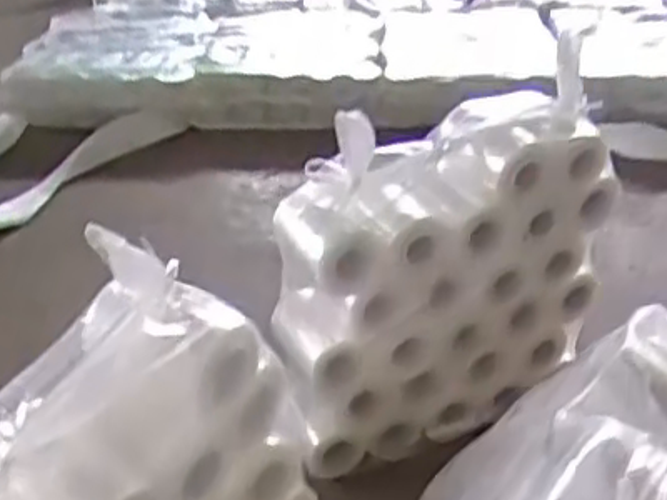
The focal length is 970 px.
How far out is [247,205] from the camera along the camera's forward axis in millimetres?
1751

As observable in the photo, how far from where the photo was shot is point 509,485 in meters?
0.668

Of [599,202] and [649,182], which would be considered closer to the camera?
[599,202]

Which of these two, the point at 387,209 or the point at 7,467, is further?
the point at 387,209

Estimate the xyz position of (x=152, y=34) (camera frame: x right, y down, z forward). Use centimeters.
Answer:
(-38.4, -45.9, 207.2)

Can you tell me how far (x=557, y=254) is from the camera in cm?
106.8

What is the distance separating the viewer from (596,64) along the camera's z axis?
5.791 ft

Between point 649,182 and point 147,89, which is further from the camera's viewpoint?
point 147,89

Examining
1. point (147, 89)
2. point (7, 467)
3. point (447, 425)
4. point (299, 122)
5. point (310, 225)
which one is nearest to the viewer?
point (7, 467)

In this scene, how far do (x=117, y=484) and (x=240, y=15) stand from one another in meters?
1.698

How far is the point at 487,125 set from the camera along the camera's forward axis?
977mm

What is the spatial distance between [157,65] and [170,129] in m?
0.158

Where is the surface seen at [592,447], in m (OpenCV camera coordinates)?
(0.160, 0.122, 0.593)

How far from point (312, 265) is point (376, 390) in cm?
17.8

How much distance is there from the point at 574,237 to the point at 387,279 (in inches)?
9.48

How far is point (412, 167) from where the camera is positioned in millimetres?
982

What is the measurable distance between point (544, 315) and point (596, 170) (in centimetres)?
20.4

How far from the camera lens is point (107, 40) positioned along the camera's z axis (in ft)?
7.150

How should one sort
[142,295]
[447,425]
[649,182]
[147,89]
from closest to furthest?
[142,295], [447,425], [649,182], [147,89]

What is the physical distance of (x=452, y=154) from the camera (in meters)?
0.959

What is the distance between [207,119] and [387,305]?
1.037 m

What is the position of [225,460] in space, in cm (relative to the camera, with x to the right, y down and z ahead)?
(-7.7, 15.2, 69.9)

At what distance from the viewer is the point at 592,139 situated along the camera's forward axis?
980 millimetres
